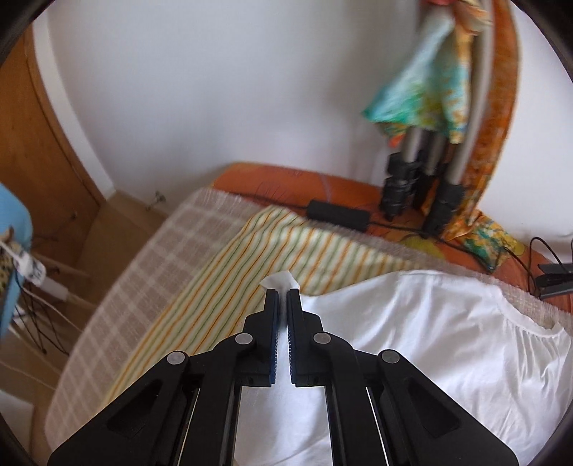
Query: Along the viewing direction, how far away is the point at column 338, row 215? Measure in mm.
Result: 218
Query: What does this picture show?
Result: A dark two-fingered gripper is at a piece of white fabric lying on a striped bed, with a pale wall behind and colorful cloth near the top right.
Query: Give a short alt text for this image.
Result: Gripper with white fabric on a striped bed
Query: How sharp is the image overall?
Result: Somewhat soft, with blur at the edges
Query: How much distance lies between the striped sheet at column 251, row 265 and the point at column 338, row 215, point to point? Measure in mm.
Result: 100
